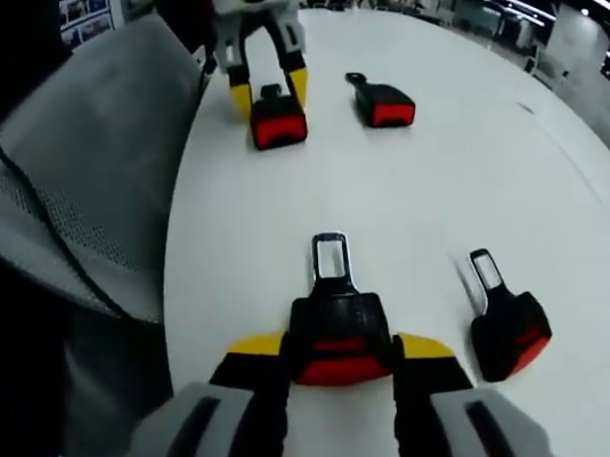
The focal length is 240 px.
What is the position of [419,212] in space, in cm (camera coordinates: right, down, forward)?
(8.5, -1.2, 16.6)

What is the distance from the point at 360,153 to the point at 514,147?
22.0 centimetres

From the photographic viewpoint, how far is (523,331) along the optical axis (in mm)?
79

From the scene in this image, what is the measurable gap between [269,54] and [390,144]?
15.20 inches

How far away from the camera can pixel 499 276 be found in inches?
4.79

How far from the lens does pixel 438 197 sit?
0.172 meters

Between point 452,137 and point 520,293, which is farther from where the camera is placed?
point 452,137

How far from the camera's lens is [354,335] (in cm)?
10.2

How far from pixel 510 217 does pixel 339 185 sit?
157mm

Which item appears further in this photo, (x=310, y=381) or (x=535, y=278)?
(x=535, y=278)

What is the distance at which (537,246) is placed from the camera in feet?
0.450

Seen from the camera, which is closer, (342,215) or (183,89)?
(342,215)

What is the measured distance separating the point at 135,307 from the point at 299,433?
0.132m

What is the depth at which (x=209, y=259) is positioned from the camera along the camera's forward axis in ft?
0.517

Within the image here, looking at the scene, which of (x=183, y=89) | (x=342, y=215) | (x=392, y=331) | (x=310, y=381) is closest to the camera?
(x=310, y=381)

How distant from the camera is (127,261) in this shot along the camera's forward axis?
0.479 feet

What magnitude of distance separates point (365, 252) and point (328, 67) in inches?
13.19

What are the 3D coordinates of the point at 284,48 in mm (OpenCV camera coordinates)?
(-27, -188, 201)

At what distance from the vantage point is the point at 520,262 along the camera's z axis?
5.23 inches

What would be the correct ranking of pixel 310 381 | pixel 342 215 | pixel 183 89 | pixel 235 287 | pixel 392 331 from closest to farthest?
pixel 310 381 < pixel 392 331 < pixel 235 287 < pixel 342 215 < pixel 183 89

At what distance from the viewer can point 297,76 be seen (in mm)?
219

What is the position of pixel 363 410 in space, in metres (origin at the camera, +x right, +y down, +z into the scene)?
(0.028, 0.098, 0.100)

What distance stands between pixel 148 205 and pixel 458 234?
26.3 centimetres
